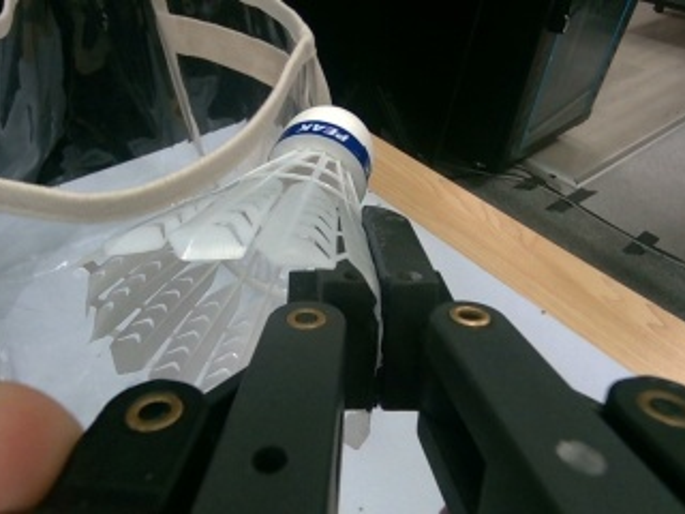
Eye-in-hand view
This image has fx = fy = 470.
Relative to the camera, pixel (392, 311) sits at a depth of 0.085 m.
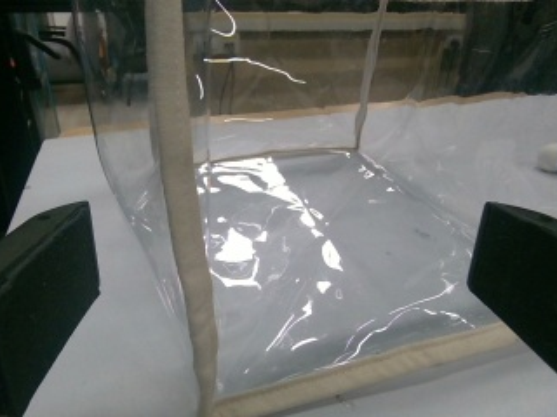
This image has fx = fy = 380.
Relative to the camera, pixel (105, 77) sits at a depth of 0.161 m.
